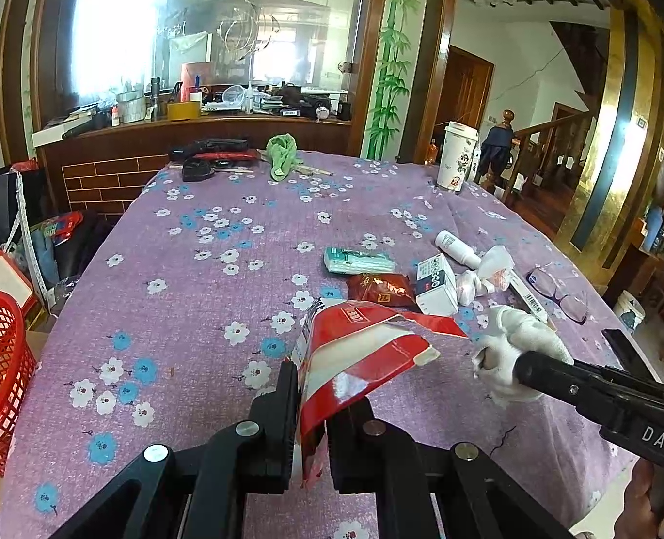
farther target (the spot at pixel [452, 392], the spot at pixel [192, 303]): The spot at pixel [192, 303].
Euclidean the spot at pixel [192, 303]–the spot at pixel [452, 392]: 10 inches.
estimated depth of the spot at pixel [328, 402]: 3 inches.
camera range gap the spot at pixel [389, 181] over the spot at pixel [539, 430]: 19 inches.
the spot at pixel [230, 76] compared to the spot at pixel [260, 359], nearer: The spot at pixel [260, 359].
